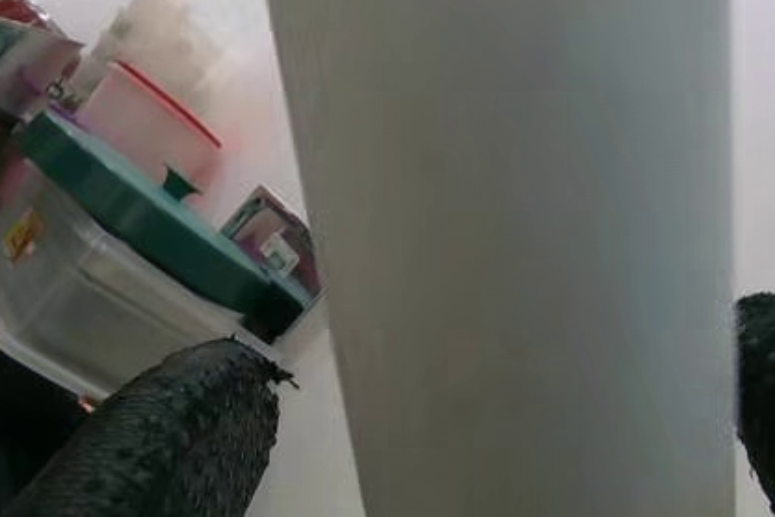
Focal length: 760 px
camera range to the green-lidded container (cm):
68
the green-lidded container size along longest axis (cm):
30
